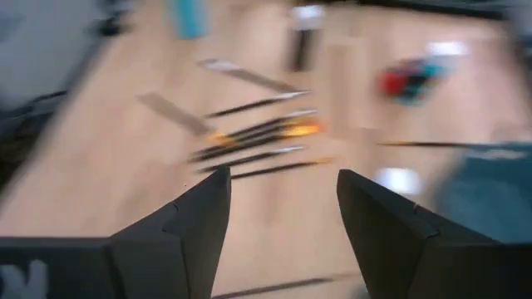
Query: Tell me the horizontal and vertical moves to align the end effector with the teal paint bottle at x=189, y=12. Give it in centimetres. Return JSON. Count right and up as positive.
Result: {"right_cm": -13.4, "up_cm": 11.4}
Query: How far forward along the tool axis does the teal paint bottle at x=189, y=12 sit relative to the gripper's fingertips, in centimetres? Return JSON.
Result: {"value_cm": 39.3}
